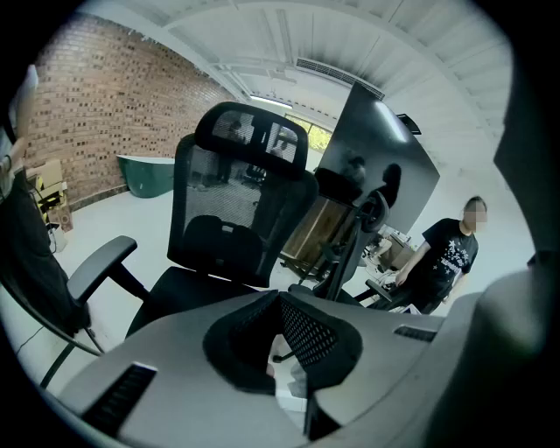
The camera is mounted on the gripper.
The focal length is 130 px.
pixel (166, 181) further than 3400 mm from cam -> No.
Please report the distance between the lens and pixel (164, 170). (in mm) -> 1533 mm.
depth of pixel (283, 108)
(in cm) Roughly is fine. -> 266 cm.
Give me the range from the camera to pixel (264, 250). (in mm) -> 478 mm.
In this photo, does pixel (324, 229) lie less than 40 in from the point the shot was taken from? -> No.
